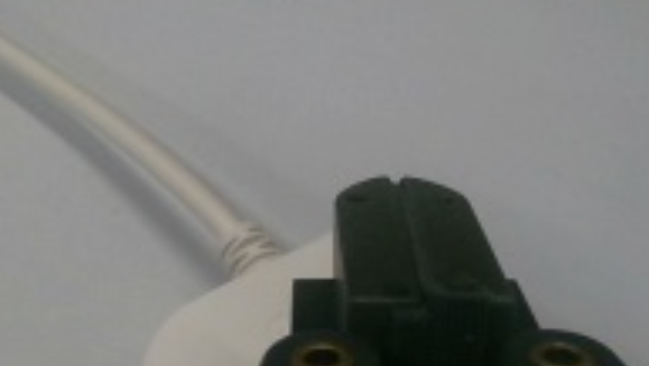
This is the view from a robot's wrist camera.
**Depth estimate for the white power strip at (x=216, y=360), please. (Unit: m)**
0.138 metres.

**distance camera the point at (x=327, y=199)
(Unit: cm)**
19.6 centimetres.

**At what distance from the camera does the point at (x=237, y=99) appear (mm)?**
215 millimetres.

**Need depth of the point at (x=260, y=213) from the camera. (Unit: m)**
0.194 metres.

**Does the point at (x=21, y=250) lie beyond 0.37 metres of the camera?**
No.

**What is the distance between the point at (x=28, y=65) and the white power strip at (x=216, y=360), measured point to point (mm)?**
122 millimetres.

